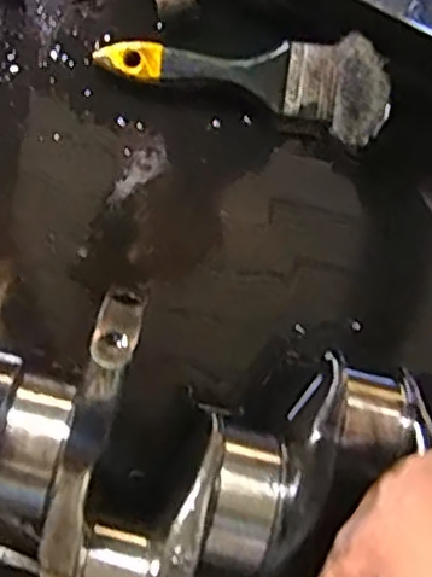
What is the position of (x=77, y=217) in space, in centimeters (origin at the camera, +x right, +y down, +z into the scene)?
(-8.5, -4.4, 44.7)

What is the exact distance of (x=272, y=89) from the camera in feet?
1.456

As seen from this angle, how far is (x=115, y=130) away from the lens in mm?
445

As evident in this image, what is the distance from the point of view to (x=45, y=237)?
444mm

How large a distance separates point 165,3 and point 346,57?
0.380 feet

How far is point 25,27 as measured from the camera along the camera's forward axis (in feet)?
1.460

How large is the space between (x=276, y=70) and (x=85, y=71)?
11.9 cm

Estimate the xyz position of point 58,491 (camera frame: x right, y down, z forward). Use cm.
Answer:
(-6.9, 8.6, 33.4)

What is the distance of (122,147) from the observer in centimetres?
44.6

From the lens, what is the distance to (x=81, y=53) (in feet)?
1.463

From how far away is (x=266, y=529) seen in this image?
0.357 meters

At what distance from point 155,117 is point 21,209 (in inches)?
3.91

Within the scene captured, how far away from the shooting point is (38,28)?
44.5 cm

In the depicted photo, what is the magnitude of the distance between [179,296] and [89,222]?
11.6 centimetres

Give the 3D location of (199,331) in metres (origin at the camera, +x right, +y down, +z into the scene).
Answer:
(-0.013, 0.028, 0.541)

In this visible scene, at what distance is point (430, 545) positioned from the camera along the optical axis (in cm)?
31.4
